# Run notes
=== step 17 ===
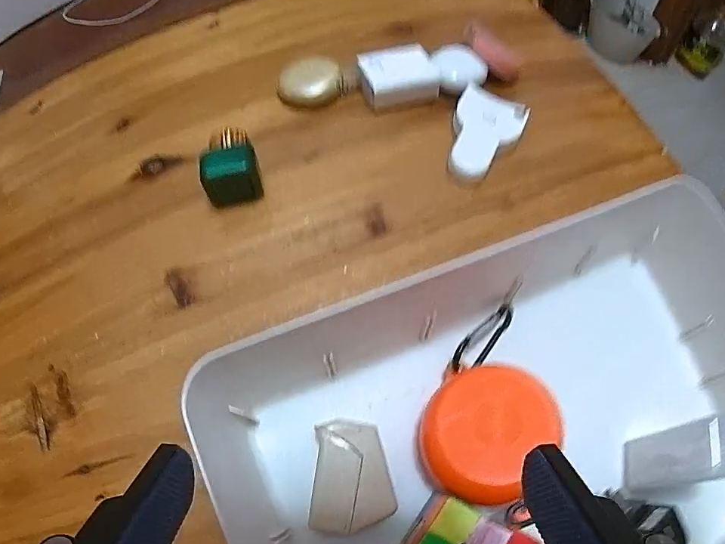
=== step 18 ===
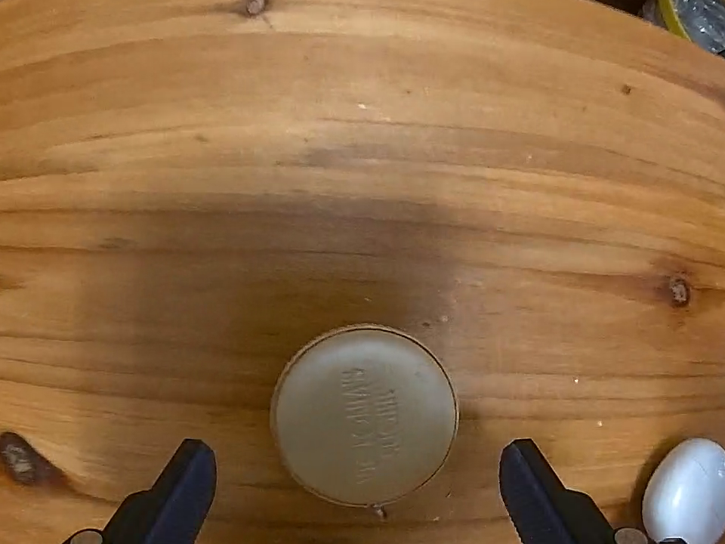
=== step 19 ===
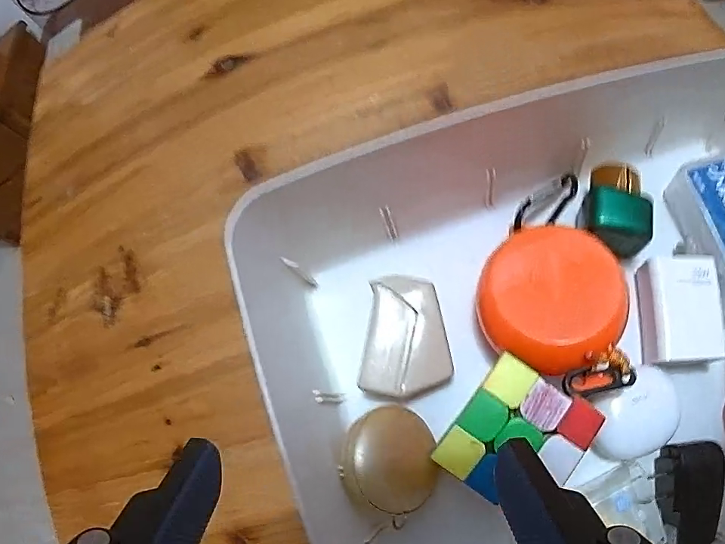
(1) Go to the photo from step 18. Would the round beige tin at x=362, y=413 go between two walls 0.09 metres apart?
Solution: yes
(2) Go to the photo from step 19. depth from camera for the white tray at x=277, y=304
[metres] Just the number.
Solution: 0.211
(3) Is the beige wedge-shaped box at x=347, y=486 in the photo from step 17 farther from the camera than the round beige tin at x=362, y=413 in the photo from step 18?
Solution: yes
